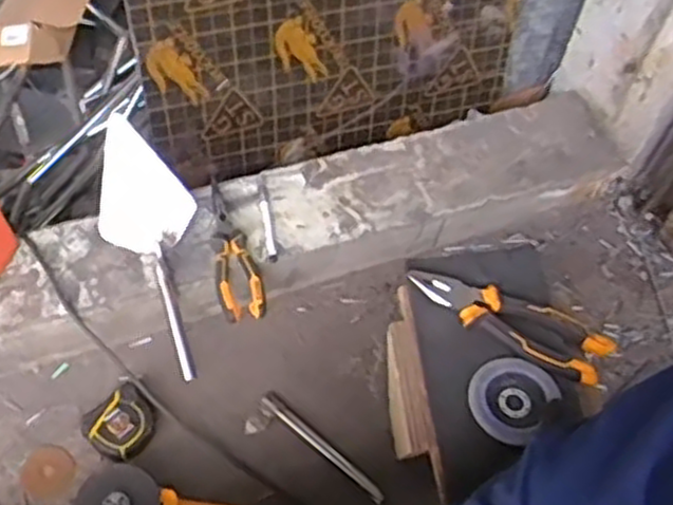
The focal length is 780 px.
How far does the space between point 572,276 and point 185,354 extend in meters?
0.556

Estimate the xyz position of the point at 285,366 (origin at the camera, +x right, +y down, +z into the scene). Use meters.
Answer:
(-0.067, 0.150, 1.031)

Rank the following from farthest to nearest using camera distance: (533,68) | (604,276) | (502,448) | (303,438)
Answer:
(533,68)
(604,276)
(303,438)
(502,448)

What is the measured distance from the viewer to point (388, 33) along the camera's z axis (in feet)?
3.621

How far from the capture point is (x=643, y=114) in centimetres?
108.6

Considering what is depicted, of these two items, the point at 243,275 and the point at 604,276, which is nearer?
the point at 243,275

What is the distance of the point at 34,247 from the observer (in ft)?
3.286

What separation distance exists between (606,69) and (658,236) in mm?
256

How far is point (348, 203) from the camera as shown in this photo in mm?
1077

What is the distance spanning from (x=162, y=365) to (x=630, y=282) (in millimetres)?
662

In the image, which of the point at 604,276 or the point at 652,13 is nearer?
the point at 652,13

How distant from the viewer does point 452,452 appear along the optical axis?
703 millimetres

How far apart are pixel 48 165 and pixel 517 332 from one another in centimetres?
89.2

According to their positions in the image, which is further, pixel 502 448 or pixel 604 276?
pixel 604 276

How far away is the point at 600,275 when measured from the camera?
3.708 feet

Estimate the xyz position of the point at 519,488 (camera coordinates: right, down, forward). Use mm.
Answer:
(108, 140, 466)

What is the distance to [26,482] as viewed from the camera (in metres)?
0.938

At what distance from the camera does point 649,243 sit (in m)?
1.161

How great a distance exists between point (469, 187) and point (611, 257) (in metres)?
0.234

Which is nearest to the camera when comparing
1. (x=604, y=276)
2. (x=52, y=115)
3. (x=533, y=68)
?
(x=604, y=276)

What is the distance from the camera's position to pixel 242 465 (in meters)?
0.968

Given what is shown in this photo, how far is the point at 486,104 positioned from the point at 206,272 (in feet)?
1.798

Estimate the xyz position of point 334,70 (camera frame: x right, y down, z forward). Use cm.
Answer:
(-0.3, -26.0, 111.6)
